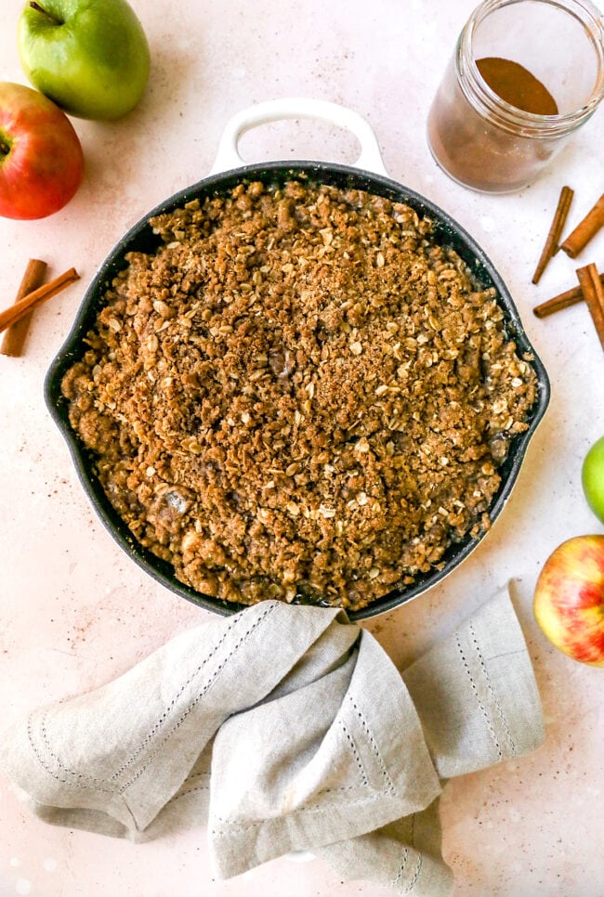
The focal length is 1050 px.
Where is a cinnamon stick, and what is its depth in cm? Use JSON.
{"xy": [554, 231], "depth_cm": 64.4}
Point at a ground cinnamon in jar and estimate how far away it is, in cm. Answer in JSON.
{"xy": [490, 128], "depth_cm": 59.7}
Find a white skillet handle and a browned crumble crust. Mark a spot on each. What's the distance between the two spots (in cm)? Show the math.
White skillet handle: pixel (297, 111), depth ≈ 59.7 cm
Browned crumble crust: pixel (300, 396), depth ≈ 57.4 cm
Gap in the image plane ≈ 16.4 cm
Depth gap = 59.7 − 57.4 = 2.3 cm
Total distance = √(gap in the image plane² + depth gap²) = √(16.4² + 2.3²) = 16.6 cm
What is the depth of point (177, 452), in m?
0.57
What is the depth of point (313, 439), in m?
0.57
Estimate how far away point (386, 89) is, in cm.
65.8
